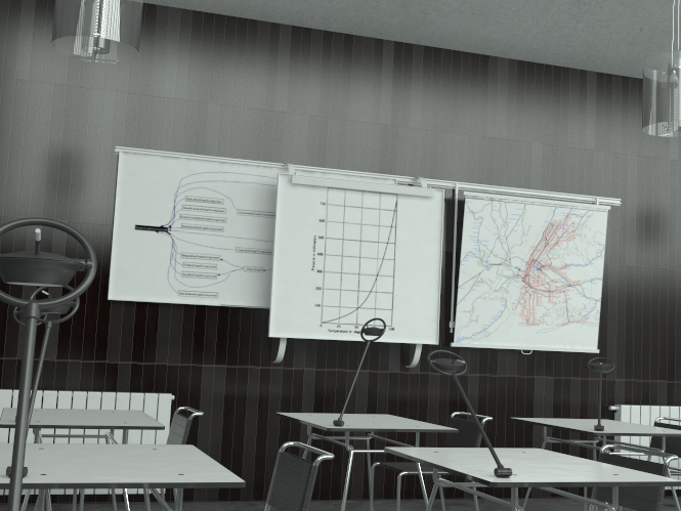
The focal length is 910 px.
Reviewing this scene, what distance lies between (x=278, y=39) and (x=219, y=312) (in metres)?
1.95

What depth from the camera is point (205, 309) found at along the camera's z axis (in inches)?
234

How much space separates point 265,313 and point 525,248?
197cm

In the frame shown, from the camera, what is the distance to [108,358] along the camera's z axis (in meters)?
5.72

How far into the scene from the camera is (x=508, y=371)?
6617 mm

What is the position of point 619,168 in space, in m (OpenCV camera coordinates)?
(2.16, -0.67, 7.09)

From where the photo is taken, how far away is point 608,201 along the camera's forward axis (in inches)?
277

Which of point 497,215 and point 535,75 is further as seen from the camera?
point 535,75

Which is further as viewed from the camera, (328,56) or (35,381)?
(328,56)

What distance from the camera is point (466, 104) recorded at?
6733mm

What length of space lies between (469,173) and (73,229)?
18.5ft

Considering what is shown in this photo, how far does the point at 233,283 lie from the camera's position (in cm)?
598

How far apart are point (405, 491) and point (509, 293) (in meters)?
1.59

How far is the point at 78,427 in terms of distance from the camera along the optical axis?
3.90 m

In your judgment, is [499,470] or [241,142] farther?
[241,142]

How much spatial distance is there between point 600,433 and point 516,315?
1.92 metres

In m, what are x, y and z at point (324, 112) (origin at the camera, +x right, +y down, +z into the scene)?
(-0.11, -1.00, 6.36)

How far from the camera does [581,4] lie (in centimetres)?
634

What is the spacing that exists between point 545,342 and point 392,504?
5.39 feet

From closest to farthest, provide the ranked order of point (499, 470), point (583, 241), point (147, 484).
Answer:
point (147, 484) → point (499, 470) → point (583, 241)

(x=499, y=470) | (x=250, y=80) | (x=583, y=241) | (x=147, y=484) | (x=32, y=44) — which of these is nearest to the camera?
(x=147, y=484)

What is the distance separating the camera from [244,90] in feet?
20.3

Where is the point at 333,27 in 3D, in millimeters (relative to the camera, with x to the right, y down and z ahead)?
(-51, -1608, 6427)
